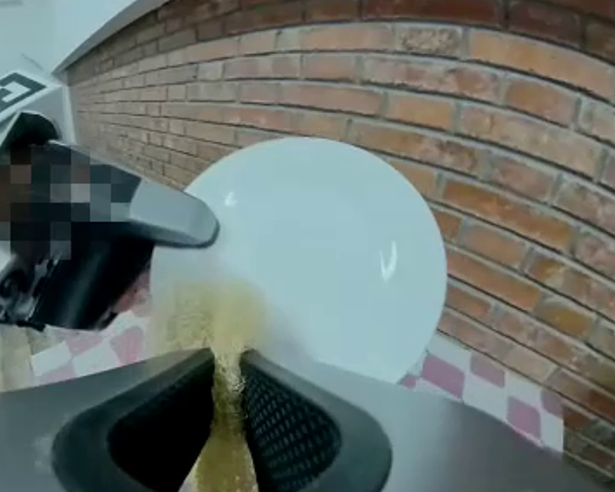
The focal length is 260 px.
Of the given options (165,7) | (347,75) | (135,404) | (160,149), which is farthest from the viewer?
(160,149)

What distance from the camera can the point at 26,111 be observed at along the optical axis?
7.2cm

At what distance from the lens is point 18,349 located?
0.781m

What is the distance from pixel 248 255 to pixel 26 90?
0.554 feet

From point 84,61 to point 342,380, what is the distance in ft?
7.023

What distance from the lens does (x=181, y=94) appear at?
0.699 metres

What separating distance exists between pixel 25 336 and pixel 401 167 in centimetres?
183.5

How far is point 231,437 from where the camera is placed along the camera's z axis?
0.332ft

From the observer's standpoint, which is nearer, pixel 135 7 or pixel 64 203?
pixel 64 203

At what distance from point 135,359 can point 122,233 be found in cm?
36.2

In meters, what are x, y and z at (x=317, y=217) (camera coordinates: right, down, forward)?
(0.006, -0.016, 0.147)

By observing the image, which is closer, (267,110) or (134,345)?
(134,345)

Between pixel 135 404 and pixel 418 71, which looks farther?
pixel 418 71

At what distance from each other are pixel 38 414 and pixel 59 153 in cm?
12.0

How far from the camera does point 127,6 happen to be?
0.469 m

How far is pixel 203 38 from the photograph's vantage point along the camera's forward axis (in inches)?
22.40

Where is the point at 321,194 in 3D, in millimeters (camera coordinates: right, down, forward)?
(8, -29, 148)

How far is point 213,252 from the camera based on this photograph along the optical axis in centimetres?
13.9

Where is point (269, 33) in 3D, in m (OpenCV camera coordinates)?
(-0.056, -0.476, 0.481)

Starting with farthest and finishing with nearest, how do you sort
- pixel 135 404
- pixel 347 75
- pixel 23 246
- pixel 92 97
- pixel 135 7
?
pixel 92 97
pixel 135 7
pixel 347 75
pixel 23 246
pixel 135 404

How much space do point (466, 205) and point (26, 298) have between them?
56.1 cm

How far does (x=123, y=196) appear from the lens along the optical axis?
0.104 metres

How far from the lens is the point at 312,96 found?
1.648 ft
